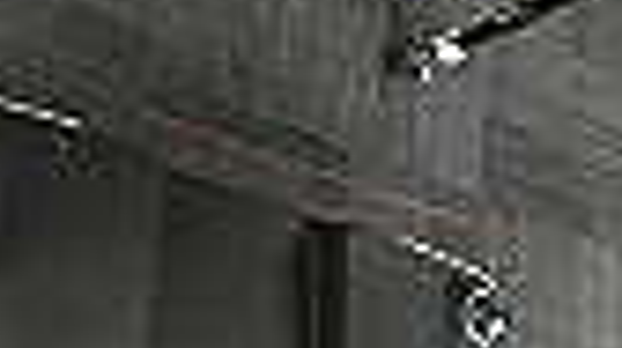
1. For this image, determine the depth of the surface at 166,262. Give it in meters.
The depth is 0.548 meters.
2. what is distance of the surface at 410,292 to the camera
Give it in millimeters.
Somewhere near 664 millimeters.
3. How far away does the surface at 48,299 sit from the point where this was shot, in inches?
17.1 inches.
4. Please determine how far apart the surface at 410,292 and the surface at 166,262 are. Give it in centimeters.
I'd say 24.9 centimeters.
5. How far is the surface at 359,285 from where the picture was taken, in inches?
24.6 inches.
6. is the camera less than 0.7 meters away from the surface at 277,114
No
